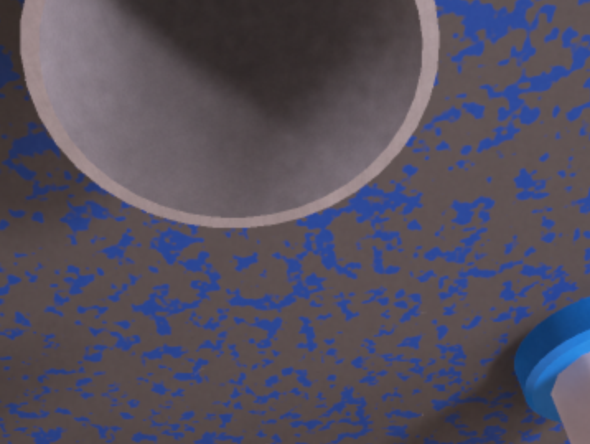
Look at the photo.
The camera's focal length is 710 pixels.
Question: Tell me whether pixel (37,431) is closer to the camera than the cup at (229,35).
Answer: no

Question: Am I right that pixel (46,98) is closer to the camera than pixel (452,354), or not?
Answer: yes

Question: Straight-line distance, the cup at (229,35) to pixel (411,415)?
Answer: 26.8 cm

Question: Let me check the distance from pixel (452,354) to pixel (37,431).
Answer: 22.2 cm

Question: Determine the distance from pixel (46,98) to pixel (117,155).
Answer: 2.2 cm

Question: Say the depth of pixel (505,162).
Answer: 27.5 cm

